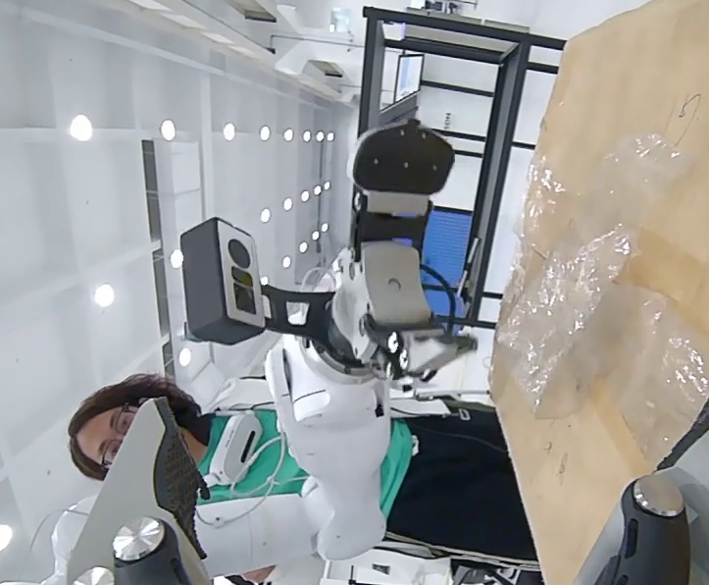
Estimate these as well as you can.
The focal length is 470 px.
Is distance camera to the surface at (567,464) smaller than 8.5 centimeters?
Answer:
no
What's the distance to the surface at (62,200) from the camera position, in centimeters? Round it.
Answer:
It's about 415 centimeters away.
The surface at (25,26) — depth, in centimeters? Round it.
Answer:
The surface at (25,26) sits about 378 centimeters away.
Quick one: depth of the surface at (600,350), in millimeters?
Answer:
Roughly 176 millimeters.
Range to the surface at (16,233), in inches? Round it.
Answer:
Roughly 151 inches.
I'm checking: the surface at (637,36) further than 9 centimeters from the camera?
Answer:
yes
